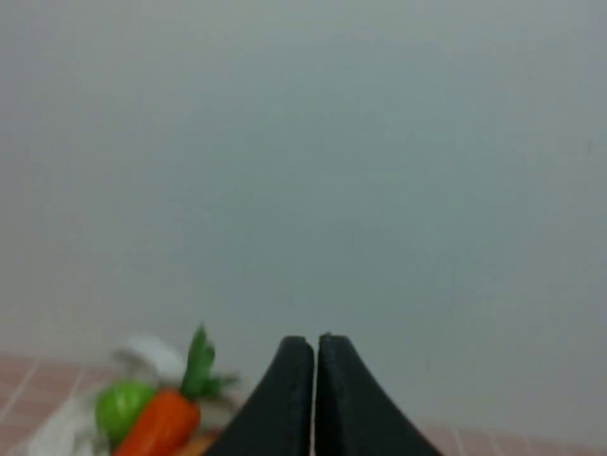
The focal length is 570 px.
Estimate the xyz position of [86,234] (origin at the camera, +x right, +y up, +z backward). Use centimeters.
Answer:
(-20.6, -0.6, -54.5)

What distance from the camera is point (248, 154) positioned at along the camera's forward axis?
0.525 m

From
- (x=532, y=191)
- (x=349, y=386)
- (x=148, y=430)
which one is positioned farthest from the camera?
(x=532, y=191)

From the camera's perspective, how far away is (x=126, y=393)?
0.422 m

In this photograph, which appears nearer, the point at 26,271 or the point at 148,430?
the point at 148,430

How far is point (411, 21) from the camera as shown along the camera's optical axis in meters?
0.493

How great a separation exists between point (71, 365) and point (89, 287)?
0.331ft

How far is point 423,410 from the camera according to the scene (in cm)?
65.5

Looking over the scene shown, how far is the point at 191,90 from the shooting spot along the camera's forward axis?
1.651 feet

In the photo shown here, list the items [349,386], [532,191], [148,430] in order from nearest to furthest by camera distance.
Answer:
[349,386], [148,430], [532,191]

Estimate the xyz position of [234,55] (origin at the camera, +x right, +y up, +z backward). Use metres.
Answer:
(-0.059, 0.148, -0.494)

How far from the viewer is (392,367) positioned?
62.8 cm

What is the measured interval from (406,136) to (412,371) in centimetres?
26.6

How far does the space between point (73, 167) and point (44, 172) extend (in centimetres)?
2.7

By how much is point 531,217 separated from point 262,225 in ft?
0.877

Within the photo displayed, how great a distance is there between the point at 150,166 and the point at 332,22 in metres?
0.206

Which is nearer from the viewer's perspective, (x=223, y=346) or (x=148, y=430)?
(x=148, y=430)

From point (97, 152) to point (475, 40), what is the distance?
35.0cm

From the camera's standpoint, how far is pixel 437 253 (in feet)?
1.907

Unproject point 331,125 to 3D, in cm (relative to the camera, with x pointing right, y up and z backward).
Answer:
(2.6, 9.3, -52.0)

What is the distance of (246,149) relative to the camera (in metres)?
0.523

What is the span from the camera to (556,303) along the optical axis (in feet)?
2.015
